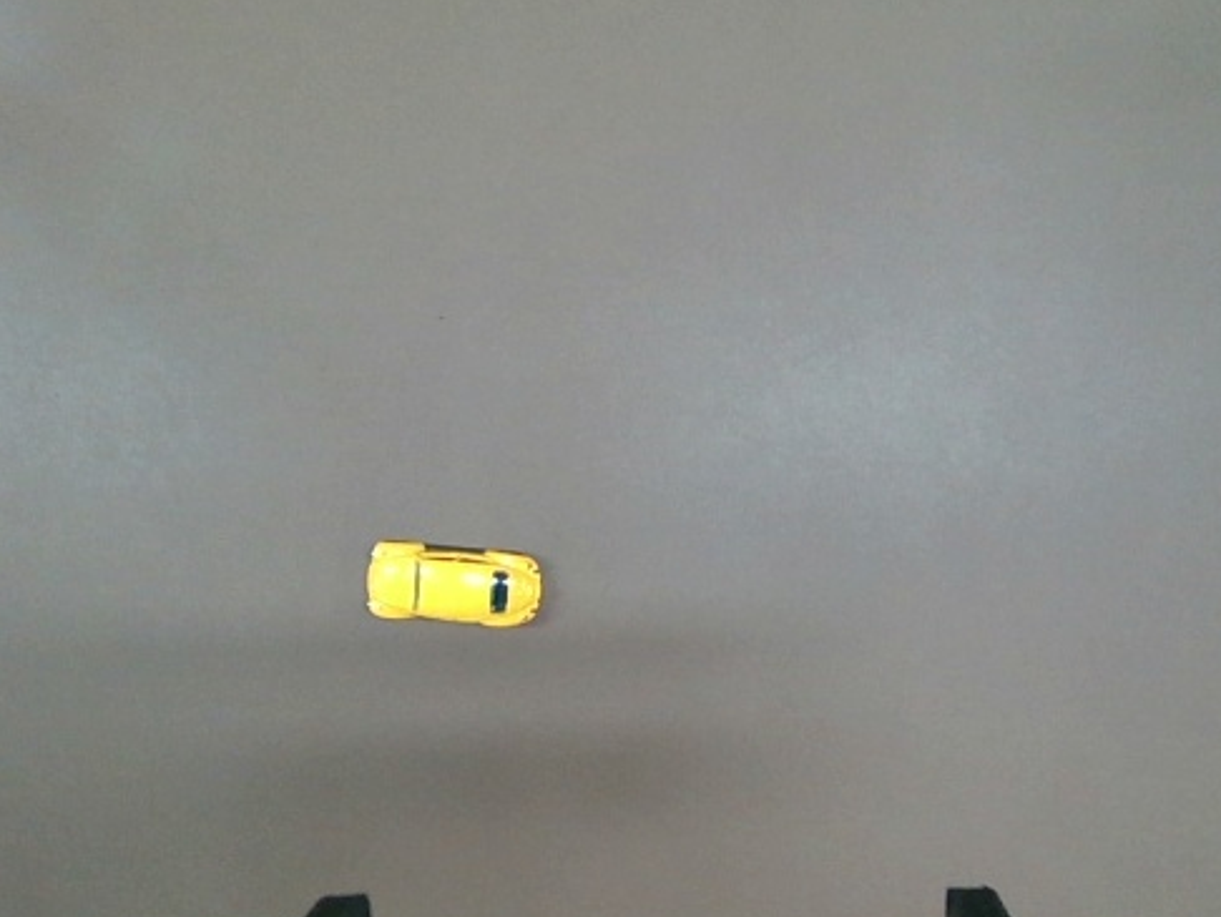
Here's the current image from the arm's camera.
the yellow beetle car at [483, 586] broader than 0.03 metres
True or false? True.
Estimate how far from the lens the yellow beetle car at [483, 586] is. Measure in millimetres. Measured from the camera, the yellow beetle car at [483, 586] is 576 millimetres away.
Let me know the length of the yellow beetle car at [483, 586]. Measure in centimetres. Judging from the image, the yellow beetle car at [483, 586] is about 10.3 centimetres long.
